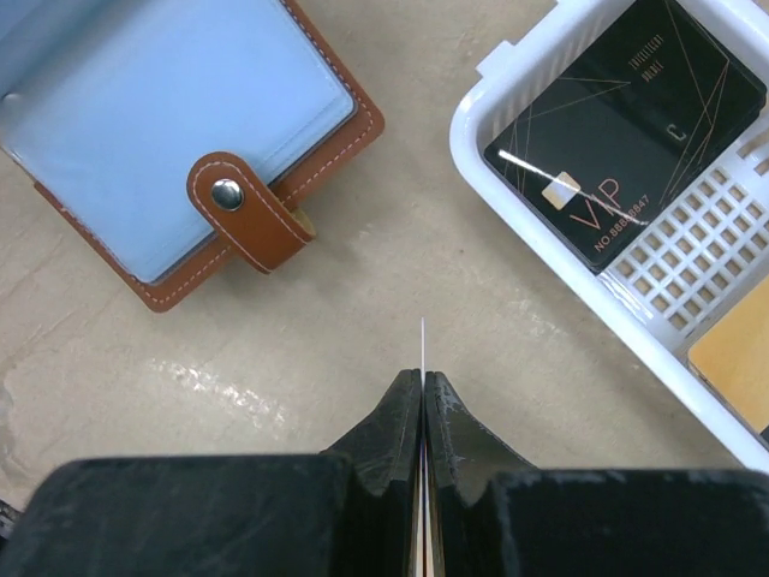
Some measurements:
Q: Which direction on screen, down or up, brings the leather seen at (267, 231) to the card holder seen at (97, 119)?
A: up
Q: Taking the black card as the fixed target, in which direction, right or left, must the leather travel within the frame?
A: right
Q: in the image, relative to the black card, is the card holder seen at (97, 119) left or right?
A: left
